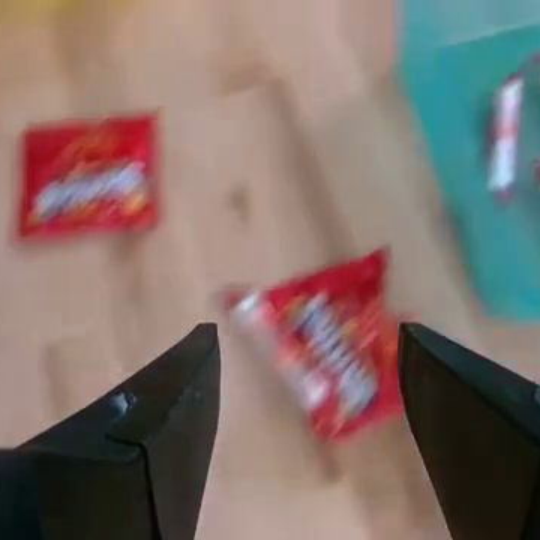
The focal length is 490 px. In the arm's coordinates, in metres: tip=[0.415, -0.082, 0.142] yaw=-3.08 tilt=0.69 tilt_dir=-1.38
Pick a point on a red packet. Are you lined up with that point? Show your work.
Red packet: at (320, 357)
Where the gripper would land, going straight down: (326, 394)
Offset right in the picture: about -0.002 m
Offset up in the picture: about 0.017 m
Picture right, in the arm's axes = (cos(yaw), sin(yaw)) = (cos(-3.08), sin(-3.08)) = (-0.998, -0.062)
Picture up, in the arm's axes = (-sin(yaw), cos(yaw)) = (0.062, -0.998)
Move = offset right * picture right + offset up * picture up = -0.002 * (-0.998, -0.062) + 0.017 * (0.062, -0.998) = (0.003, -0.017) m
Goal = tip + move = (0.415, -0.082) + (0.003, -0.017) = (0.418, -0.099) m
Length of the move = sqrt(0.003^2 + (-0.017)^2) = 0.017 m
Lined up (within 0.02 m)? 0.017 < 0.02, so yes
